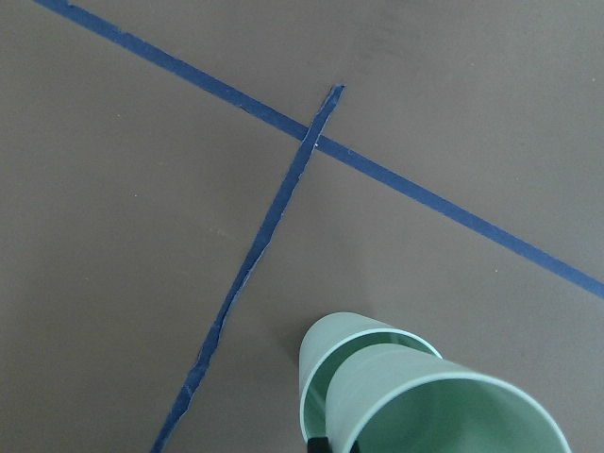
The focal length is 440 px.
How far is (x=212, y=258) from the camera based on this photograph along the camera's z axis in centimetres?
27.6

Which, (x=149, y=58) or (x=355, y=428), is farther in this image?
(x=149, y=58)

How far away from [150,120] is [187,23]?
0.209 feet

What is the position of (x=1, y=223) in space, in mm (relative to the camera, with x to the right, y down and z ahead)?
(-180, -3, 261)

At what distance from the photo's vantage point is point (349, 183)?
284 millimetres

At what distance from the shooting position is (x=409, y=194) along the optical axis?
288 mm

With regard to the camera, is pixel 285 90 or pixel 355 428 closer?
pixel 355 428

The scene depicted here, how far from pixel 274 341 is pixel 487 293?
148 mm

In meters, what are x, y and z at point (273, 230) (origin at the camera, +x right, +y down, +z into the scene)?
(-0.018, 0.002, 0.280)

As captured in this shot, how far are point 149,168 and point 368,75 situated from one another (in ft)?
0.494

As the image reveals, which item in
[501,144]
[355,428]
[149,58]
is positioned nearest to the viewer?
[355,428]

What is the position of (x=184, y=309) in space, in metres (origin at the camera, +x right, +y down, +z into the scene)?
(-0.074, 0.051, 0.275)

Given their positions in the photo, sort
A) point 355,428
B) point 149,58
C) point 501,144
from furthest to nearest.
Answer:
1. point 501,144
2. point 149,58
3. point 355,428

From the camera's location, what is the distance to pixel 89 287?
0.269m

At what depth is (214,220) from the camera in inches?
10.84

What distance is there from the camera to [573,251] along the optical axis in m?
0.303

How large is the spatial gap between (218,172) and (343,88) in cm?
9.6

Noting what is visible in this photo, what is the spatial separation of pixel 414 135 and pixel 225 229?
0.451ft

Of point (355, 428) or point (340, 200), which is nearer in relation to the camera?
point (355, 428)

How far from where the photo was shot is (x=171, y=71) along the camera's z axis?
0.881ft

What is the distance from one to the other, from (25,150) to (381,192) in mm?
221

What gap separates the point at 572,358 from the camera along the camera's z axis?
0.309 m

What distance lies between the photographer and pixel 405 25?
283mm
